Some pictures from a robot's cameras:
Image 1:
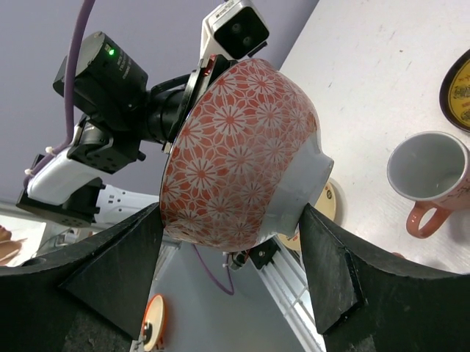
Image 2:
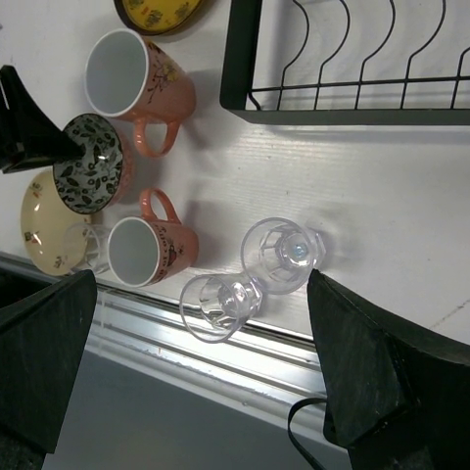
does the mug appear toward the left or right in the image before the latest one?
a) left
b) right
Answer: b
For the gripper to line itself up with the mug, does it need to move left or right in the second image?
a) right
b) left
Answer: b
